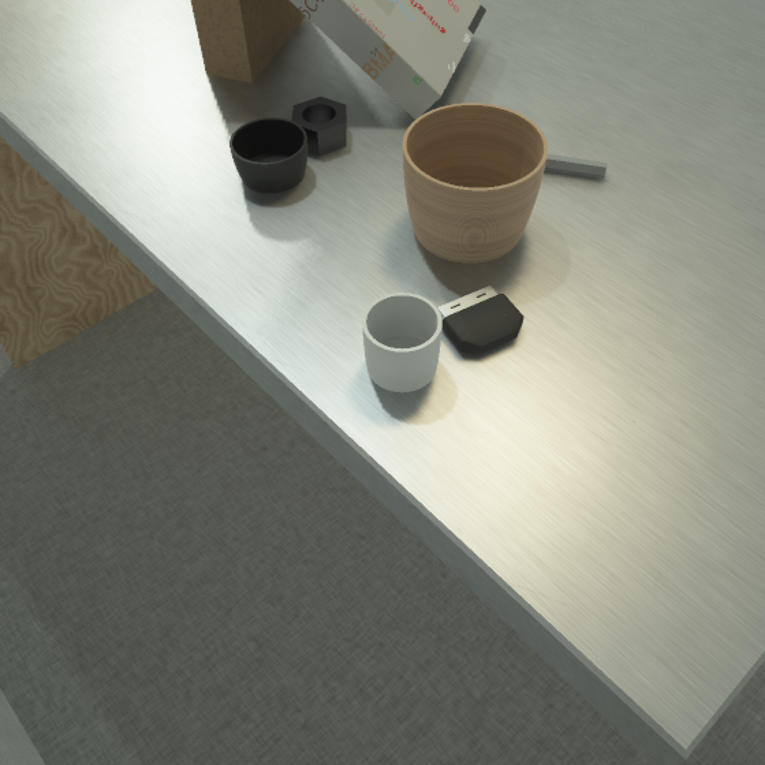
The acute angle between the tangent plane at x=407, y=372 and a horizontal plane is 88°.
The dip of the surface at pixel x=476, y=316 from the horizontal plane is 0°.
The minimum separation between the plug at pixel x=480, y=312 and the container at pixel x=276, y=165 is 5 inches.
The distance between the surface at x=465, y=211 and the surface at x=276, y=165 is 5 inches.
